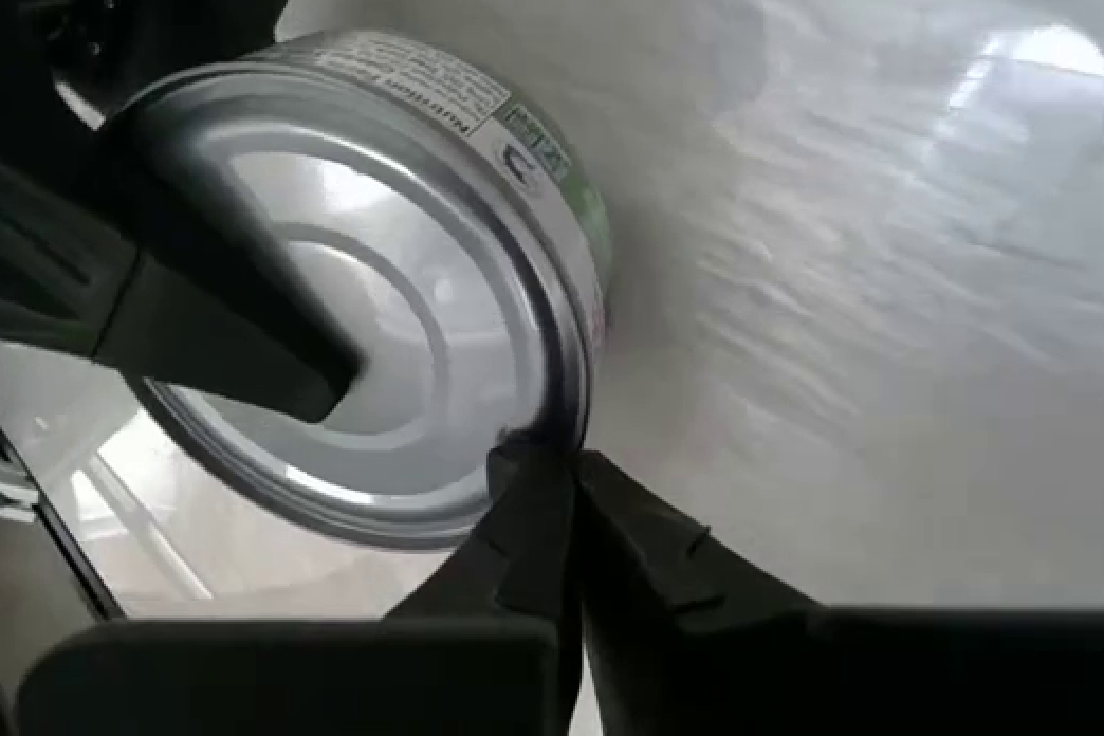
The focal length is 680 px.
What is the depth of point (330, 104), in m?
0.09
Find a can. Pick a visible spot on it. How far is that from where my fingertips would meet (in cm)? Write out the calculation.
Where the fingertips would meet: at (573, 471), depth ≈ 10.9 cm
Can: at (388, 172), depth ≈ 9.2 cm
Ahead = object depth - fingertip depth = 9.2 - 10.9 = -1.7 cm
Right of the fingertips ≈ -2.7 cm
Down from the fingertips ≈ -4.4 cm
Total distance = √(ahead² + right² + down²) = √((-1.7)² + (-2.7)² + (-4.4)²) = 5.4 cm
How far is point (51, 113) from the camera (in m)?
0.09
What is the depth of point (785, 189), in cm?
12.2
